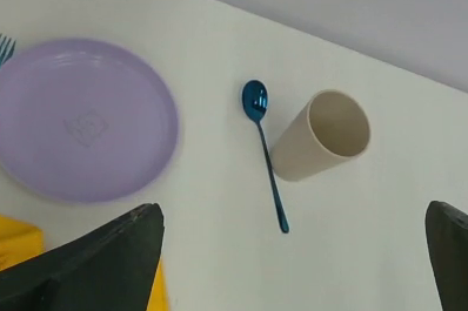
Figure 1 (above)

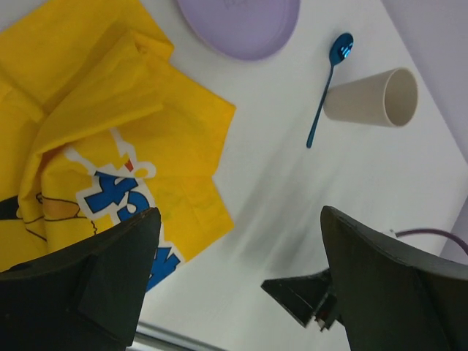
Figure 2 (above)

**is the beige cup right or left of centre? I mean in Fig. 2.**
right

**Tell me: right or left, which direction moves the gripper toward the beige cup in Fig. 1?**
right

